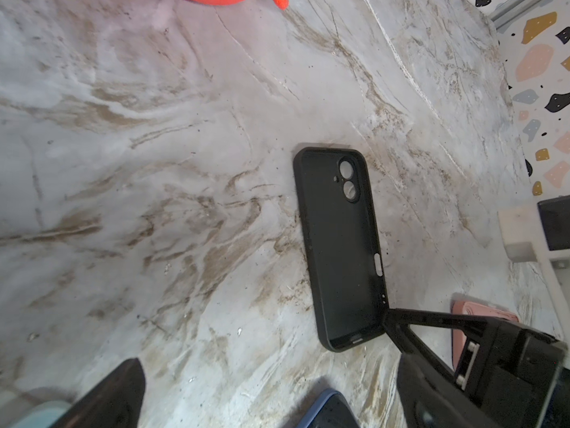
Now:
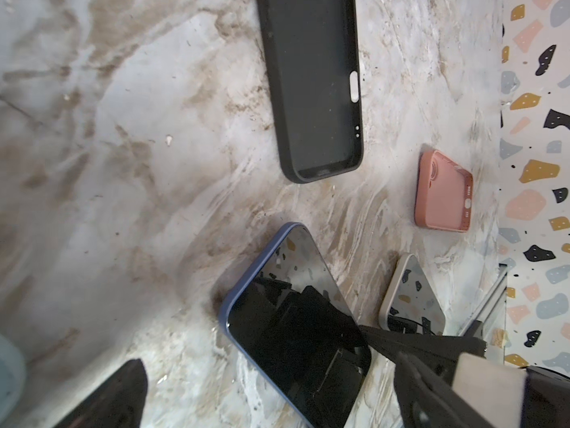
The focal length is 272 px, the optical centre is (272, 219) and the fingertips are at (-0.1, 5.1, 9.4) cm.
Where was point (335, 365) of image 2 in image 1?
out of view
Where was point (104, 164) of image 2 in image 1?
[199, 355]
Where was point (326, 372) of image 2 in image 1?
out of view
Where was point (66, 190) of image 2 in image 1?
[176, 376]
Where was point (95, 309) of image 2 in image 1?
out of view
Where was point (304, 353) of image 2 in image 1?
out of view
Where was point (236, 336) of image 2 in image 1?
out of view
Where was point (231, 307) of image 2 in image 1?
out of view
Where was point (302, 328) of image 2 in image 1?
out of view
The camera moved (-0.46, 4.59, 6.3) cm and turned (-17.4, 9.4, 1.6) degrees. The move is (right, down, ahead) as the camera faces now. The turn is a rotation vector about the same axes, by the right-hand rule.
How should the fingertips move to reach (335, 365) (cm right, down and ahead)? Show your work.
Same point in image 1: out of view, so can't triangulate
Depth ≈ 19.1 cm
Right of the camera ≈ 4.4 cm
Down from the camera ≈ 9.5 cm
Offset = (right, down, depth) - fingertips = (4.4, 9.5, 19.1) - (-0.1, 5.1, 9.4) = (4.5, 4.4, 9.7) cm
Would closing now pinch that exact spot? no
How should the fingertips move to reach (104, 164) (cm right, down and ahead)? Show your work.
Same point in image 1: (199, 355)
Lens distortion: small, but non-square pixels can throw off triangulation
Depth ≈ 10.4 cm
Right of the camera = (x - centre x) · depth / focal length = (104 - 272) · 10.4 / 272 = -6.4 cm
Down from the camera = (y - centre y) · depth / focal length = (164 - 219) · 10.4 / 272 = -2.1 cm
Offset = (right, down, depth) - fingertips = (-6.4, -2.1, 10.4) - (-0.1, 5.1, 9.4) = (-6.3, -7.2, 1.0) cm
Would closing now pinch that exact spot? no
